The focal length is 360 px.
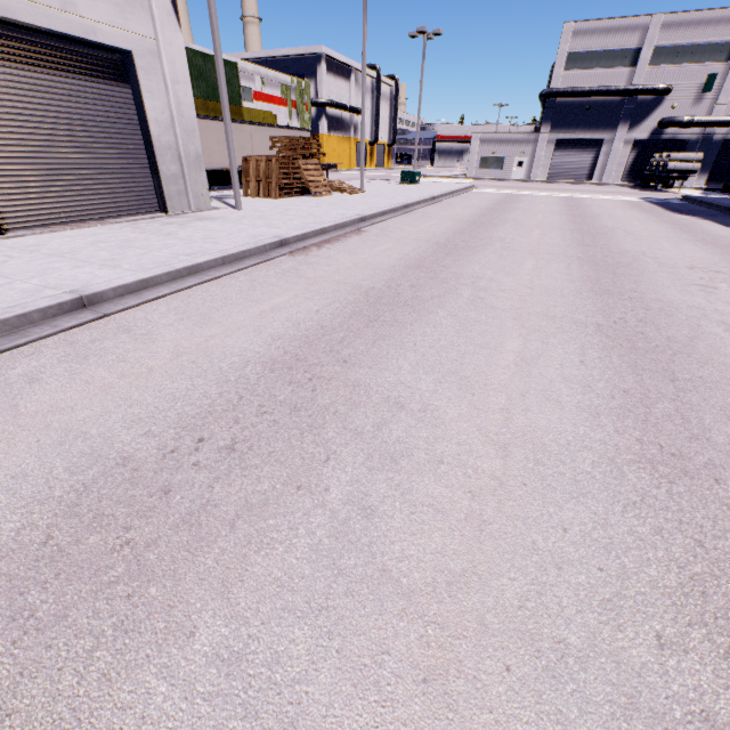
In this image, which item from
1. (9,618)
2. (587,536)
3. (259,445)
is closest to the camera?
(9,618)

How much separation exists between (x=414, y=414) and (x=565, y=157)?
177ft

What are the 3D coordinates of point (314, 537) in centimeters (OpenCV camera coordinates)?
(-33, 111, 235)

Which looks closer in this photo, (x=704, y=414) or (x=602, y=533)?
(x=602, y=533)

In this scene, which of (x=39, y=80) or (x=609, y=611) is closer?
(x=609, y=611)

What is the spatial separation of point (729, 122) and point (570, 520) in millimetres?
54934

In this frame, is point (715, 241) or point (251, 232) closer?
point (251, 232)

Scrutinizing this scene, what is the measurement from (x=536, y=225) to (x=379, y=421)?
13990 millimetres

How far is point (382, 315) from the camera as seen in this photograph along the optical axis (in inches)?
224

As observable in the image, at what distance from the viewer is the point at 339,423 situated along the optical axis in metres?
3.35

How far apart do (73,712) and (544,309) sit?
6.66 meters

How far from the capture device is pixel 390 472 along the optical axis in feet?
9.34

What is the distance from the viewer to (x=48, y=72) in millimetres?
9578

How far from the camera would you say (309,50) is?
53375 millimetres

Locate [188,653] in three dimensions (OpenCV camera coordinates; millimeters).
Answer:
(-864, 1412, 1789)

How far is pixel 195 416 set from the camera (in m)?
3.39

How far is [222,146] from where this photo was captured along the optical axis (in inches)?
894

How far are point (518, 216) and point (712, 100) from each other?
40.8 metres

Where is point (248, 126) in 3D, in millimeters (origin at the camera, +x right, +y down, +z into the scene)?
(-7738, -15815, 24156)

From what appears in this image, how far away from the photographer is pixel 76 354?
4367 millimetres

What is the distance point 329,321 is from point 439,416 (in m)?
2.59

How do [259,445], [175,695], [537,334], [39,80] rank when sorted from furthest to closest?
1. [39,80]
2. [537,334]
3. [259,445]
4. [175,695]

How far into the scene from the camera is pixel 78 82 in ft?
33.5
